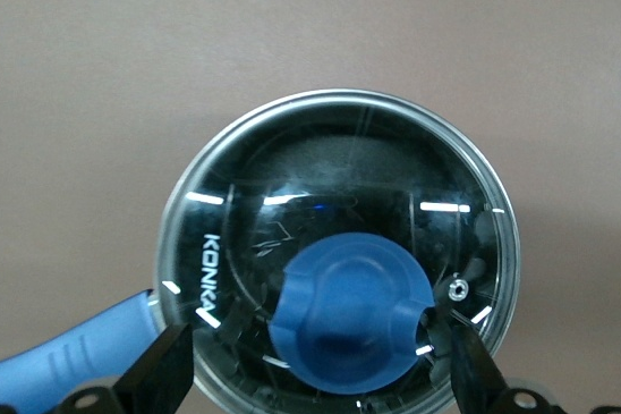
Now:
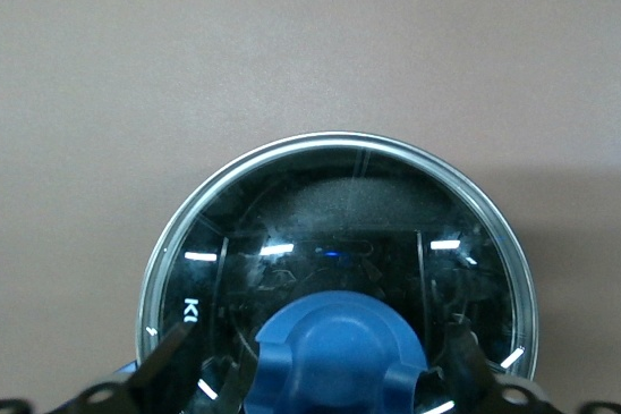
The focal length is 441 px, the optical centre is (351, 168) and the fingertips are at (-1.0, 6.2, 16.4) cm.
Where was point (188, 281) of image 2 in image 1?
[210, 219]
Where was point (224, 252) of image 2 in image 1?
[231, 198]
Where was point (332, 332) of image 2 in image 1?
[349, 269]
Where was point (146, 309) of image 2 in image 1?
[165, 242]
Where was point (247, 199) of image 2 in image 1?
[251, 148]
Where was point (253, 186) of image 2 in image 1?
[259, 137]
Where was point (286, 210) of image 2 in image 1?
[287, 162]
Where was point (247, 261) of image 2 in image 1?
[250, 208]
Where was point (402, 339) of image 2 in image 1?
[414, 278]
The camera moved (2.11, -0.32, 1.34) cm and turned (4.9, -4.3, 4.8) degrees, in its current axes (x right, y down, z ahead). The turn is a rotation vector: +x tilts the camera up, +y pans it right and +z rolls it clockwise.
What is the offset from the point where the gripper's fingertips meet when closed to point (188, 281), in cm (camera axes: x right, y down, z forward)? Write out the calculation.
Same point in image 1: (210, 219)
Lens distortion: small
Without the rotation = (210, 219) rotated by (-4.9, 4.3, -4.8) degrees = (250, 266)
Disparity in x = 250 - 188 = 62 px
Pixels from centre = 250 - 351 = -101 px
Depth = (focal length * move right - pixels from centre * move ahead) / disparity = (441 * 2.11 - (-101) * 1.34) / 62 = (930.51 - (-135.34)) / 62 = 1065.85 / 62 = 17.2 cm
Right of the camera = (x - centre x) * depth / focal length = (188 - 351) * 17.2 / 441 = -6.4 cm
Down from the camera = (y - centre y) * depth / focal length = (281 - 168) * 17.2 / 441 = 4.4 cm
Offset = (right, down, depth) - fingertips = (-6.4, 4.4, 17.2) - (-1.0, 6.2, 16.4) = (-5.4, -1.8, 0.8) cm
Would the fingertips close on that exact spot? no
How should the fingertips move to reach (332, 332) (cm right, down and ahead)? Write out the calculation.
Same point in image 1: (349, 269)
Lens distortion: small
Without the rotation = (349, 269) rotated by (-4.9, 4.3, -4.8) degrees = (393, 308)
Disparity in x = 393 - 332 = 61 px
Pixels from centre = 393 - 351 = 42 px
Depth = (focal length * move right - pixels from centre * move ahead) / disparity = (441 * 2.11 - 42 * 1.34) / 61 = (930.51 - 56.28) / 61 = 874.23 / 61 = 14.3 cm
Right of the camera = (x - centre x) * depth / focal length = (332 - 351) * 14.3 / 441 = -0.6 cm
Down from the camera = (y - centre y) * depth / focal length = (332 - 168) * 14.3 / 441 = 5.3 cm
Offset = (right, down, depth) - fingertips = (-0.6, 5.3, 14.3) - (-1.0, 6.2, 16.4) = (0.4, -0.9, -2.1) cm
Would the fingertips close on that exact spot? maybe
